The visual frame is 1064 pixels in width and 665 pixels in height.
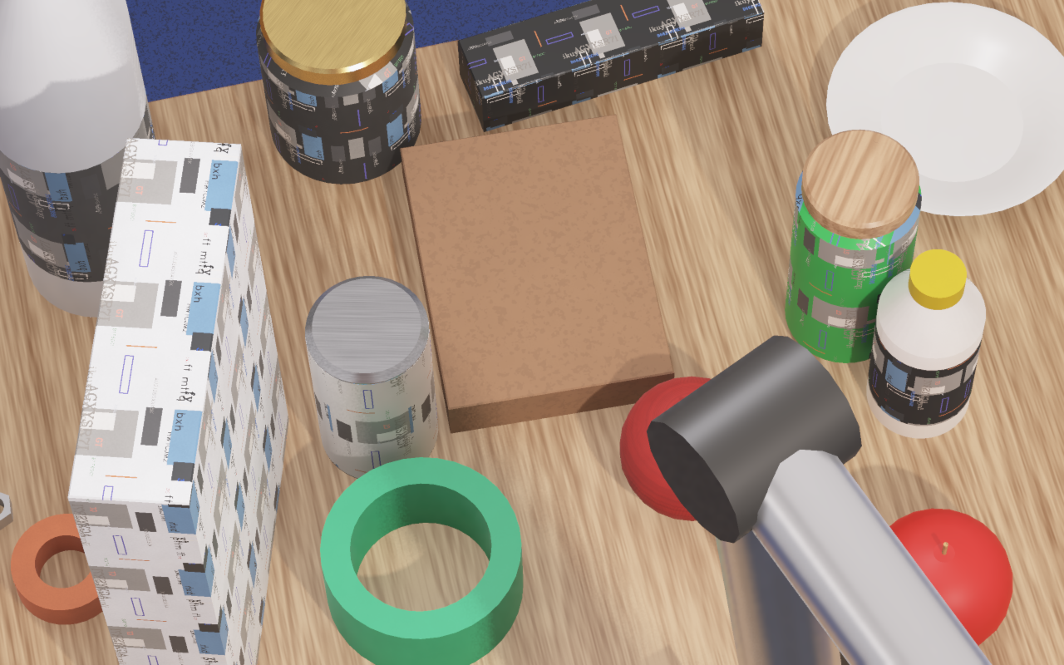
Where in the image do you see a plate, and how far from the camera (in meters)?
[958, 102], 1.981 meters

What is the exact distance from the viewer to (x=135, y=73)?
1773 mm

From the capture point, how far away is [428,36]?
303.9 centimetres

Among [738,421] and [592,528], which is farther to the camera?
[592,528]

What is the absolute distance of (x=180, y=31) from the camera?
304.7cm

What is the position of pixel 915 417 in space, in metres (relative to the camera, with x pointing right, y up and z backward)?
(0.212, -0.047, -1.855)

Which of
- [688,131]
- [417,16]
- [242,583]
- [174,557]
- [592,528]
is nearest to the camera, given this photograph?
[174,557]

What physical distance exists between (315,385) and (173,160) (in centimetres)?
21.2

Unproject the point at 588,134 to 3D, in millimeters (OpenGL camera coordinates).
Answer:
(33, 115, -1944)

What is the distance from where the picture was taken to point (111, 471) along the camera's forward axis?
1.550 metres

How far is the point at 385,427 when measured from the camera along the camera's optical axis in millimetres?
1810

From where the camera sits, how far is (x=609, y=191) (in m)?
1.925

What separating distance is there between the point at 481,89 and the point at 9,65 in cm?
33.5

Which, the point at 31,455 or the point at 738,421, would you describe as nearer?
the point at 738,421

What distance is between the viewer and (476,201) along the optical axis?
75.70 inches

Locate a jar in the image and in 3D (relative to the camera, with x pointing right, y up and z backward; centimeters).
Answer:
(849, 240), at (16.9, 4.9, -178.5)

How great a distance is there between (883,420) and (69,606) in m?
0.462

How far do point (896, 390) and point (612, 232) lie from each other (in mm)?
192

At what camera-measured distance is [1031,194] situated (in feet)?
6.334
